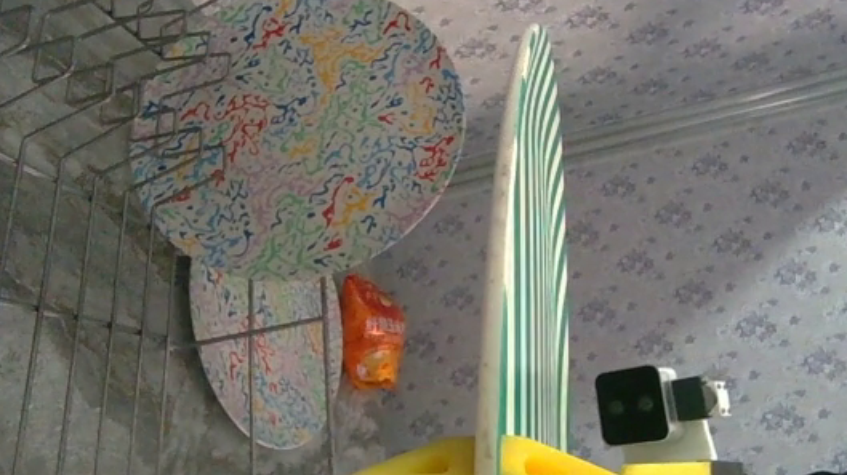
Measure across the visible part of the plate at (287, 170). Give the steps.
Actual size ≈ 25.2 cm
Opposite edges: (186, 254), (413, 16)
Apparent size = √((413 - 186)² + (254 - 16)²) = 329 px
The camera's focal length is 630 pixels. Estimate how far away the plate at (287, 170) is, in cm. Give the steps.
Depth = focal length × actual size / apparent size = 630 × 25.2 / 329 = 48.3 cm
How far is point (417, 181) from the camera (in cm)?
46.0
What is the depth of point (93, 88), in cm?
44.9
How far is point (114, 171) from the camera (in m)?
0.453
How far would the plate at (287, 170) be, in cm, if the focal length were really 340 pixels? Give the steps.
Depth = focal length × actual size / apparent size = 340 × 25.2 / 329 = 26.0 cm
